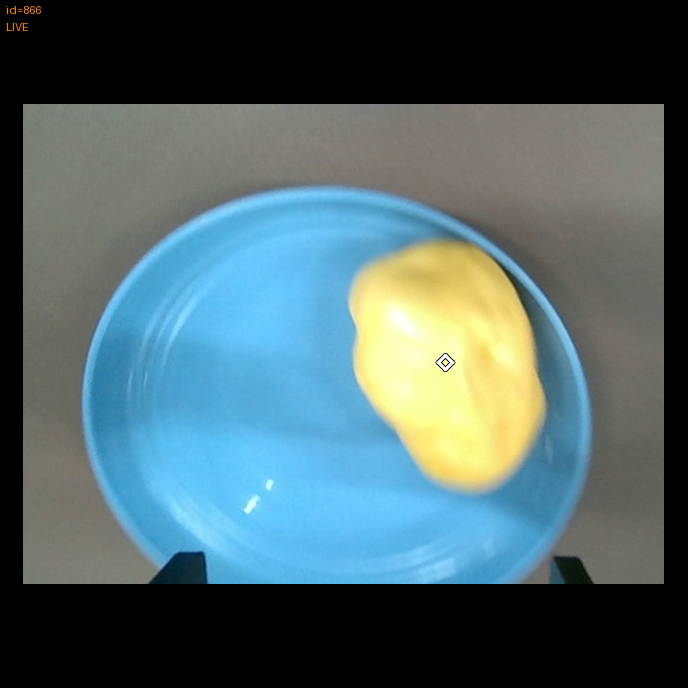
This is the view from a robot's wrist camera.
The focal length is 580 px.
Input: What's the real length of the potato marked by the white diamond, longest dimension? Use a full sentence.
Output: A ruler laid along the potato marked by the white diamond would read about 3.6 in.
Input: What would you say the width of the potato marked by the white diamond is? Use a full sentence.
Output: The real width of the potato marked by the white diamond is roughly 2.4 in.
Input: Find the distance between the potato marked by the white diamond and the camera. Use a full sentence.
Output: The camera's distance to the potato marked by the white diamond comes out to 7.2 in.
